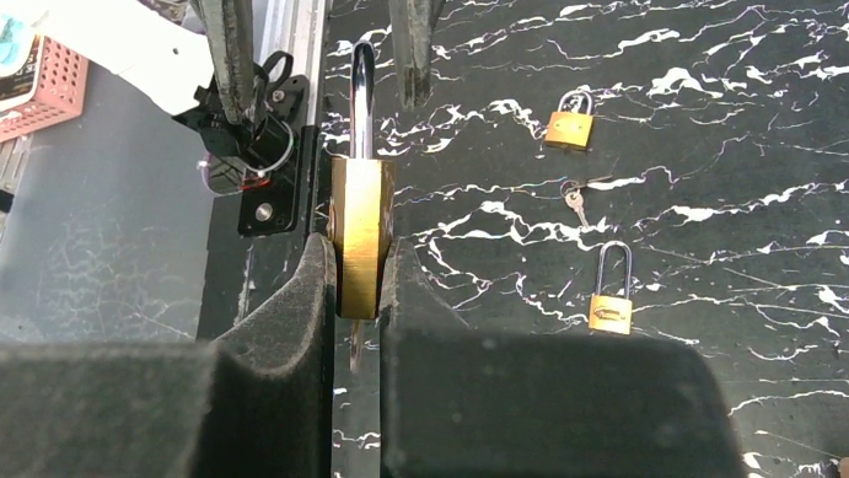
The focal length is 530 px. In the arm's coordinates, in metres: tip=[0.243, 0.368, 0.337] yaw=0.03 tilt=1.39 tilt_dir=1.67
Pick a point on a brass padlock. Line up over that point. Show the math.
Brass padlock: at (363, 176)
Where the gripper would land: (367, 251)
Gap right in the picture ~ 0.009 m
Gap up in the picture ~ 0.009 m
Picture right, in the arm's axes = (cos(yaw), sin(yaw)) = (cos(0.03), sin(0.03)) = (1.000, 0.030)
Picture up, in the arm's axes = (-sin(yaw), cos(yaw)) = (-0.030, 1.000)
Move = gap right * picture right + gap up * picture up = 0.009 * (1.000, 0.030) + 0.009 * (-0.030, 1.000) = (0.009, 0.009) m
Target = tip + move = (0.243, 0.368) + (0.009, 0.009) = (0.252, 0.377) m
Length of the move = sqrt(0.009**2 + 0.009**2) = 0.013 m
Lined up to begin with (within 0.02 m)? 0.013 < 0.02, so yes
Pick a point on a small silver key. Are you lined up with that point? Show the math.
Small silver key: at (573, 198)
Where the gripper would land: (367, 251)
Gap right in the picture ~ 0.059 m
Gap up in the picture ~ 0.155 m
Picture right, in the arm's axes = (cos(yaw), sin(yaw)) = (cos(0.03), sin(0.03)) = (1.000, 0.030)
Picture up, in the arm's axes = (-sin(yaw), cos(yaw)) = (-0.030, 1.000)
Move = gap right * picture right + gap up * picture up = 0.059 * (1.000, 0.030) + 0.155 * (-0.030, 1.000) = (0.054, 0.157) m
Target = tip + move = (0.243, 0.368) + (0.054, 0.157) = (0.297, 0.525) m
Length of the move = sqrt(0.054**2 + 0.157**2) = 0.166 m
Lined up (within 0.02 m)? 0.166 >= 0.02, so no
